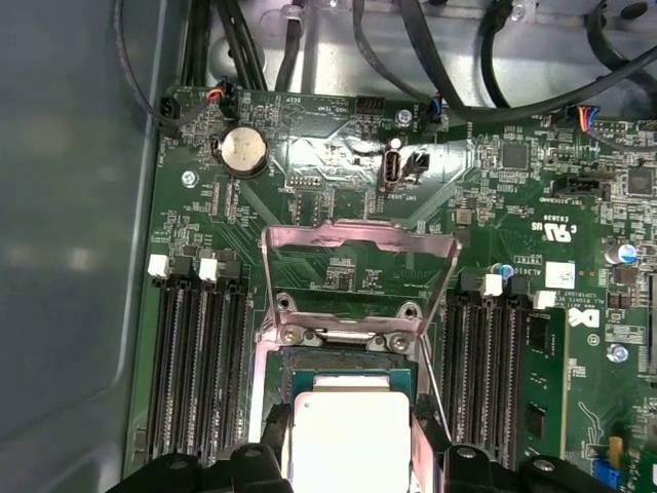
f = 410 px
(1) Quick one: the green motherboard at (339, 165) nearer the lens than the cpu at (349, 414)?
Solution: nope
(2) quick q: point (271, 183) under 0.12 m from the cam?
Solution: nope
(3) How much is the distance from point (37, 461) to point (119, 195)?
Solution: around 0.095 m
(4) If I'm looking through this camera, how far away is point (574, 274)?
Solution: around 0.182 m
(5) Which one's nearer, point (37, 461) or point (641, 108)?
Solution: point (37, 461)
